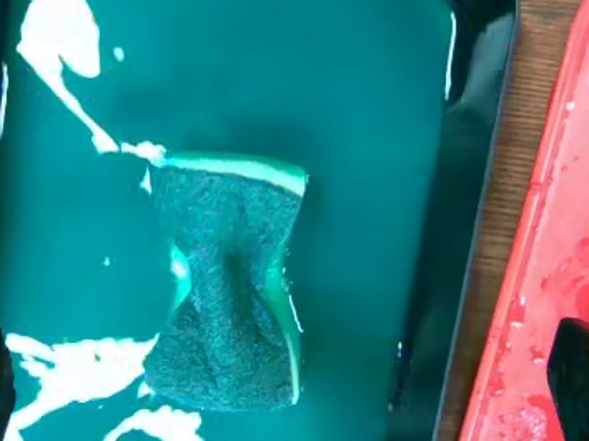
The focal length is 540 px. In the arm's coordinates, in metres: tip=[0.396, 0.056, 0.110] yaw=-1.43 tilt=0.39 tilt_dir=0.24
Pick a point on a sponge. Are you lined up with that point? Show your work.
Sponge: pixel (223, 358)
Spot straight below the gripper: (290, 238)
Offset right in the image ≈ -0.022 m
Offset up in the image ≈ -0.043 m
Image right, in the arm's axes = (cos(yaw), sin(yaw)) = (cos(-1.43), sin(-1.43)) = (0.140, -0.990)
Image up, in the arm's axes = (-sin(yaw), cos(yaw)) = (0.990, 0.140)
Move = offset right × image right + offset up × image up = -0.022 × (0.140, -0.990) + (-0.043) × (0.990, 0.140) = (-0.046, 0.016) m
Target = tip + move = (0.396, 0.056) + (-0.046, 0.016) = (0.350, 0.072) m
Distance to move = √((-0.046)² + 0.016²) = 0.049 m
Lined up (within 0.02 m)? 0.049 ≥ 0.02, so no
